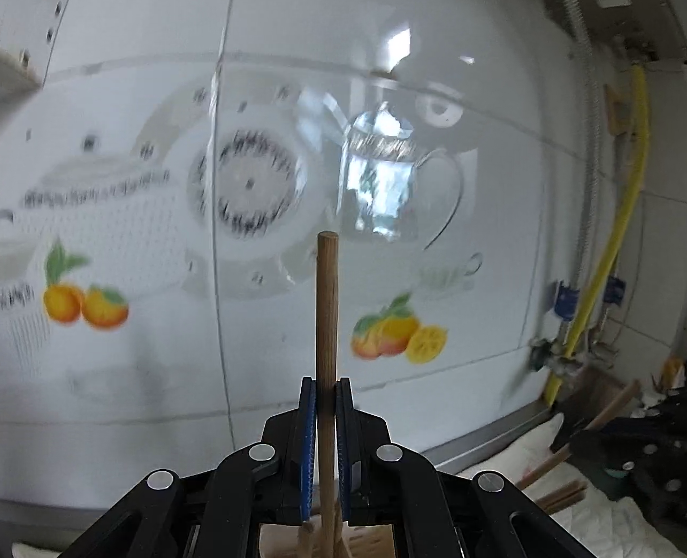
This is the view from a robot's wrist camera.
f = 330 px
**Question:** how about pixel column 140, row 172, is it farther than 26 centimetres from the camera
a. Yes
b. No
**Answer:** b. No

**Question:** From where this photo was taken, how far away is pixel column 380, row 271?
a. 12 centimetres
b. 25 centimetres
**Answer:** b. 25 centimetres

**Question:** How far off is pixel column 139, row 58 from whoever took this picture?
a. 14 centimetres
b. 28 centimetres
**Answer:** a. 14 centimetres

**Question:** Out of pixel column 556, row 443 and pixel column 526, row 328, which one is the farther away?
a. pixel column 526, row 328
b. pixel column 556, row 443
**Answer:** b. pixel column 556, row 443

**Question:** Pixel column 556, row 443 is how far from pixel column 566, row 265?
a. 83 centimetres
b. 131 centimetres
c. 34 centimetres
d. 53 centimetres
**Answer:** c. 34 centimetres

